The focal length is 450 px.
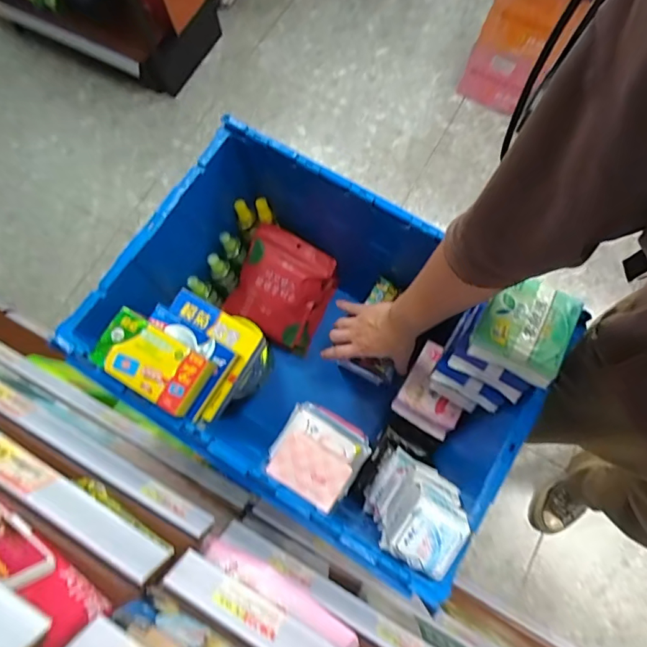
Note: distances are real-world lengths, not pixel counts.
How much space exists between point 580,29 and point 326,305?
1.215 m

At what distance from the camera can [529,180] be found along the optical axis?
339mm

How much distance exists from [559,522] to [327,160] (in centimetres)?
139.5

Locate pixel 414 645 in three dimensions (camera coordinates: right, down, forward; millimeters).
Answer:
(117, 413, 575)

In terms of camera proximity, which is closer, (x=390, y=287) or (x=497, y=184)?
(x=497, y=184)

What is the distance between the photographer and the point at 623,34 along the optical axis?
0.246 meters

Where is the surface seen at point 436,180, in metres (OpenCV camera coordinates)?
(0.416, -0.526, 1.655)

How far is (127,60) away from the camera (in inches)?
62.70

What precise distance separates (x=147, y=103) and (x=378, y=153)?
0.890m

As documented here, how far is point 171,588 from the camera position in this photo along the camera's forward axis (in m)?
0.387

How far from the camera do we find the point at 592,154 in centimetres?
28.8

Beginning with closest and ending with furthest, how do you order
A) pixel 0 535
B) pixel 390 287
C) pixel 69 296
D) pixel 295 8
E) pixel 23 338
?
pixel 0 535 → pixel 390 287 → pixel 23 338 → pixel 69 296 → pixel 295 8

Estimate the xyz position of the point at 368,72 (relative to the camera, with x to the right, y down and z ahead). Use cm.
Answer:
(18.0, -100.0, 179.1)

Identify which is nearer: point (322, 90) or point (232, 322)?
point (232, 322)

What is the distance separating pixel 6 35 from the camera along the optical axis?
1.789 meters

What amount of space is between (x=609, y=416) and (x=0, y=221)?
1.839 meters

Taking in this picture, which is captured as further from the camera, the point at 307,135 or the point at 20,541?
the point at 307,135

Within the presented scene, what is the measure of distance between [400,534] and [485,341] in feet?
0.800

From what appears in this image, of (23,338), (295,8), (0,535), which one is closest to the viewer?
(0,535)

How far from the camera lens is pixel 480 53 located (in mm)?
1489

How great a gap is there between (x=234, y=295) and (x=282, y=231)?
5.94 inches

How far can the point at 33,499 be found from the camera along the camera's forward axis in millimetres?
394

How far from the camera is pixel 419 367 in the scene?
0.769m
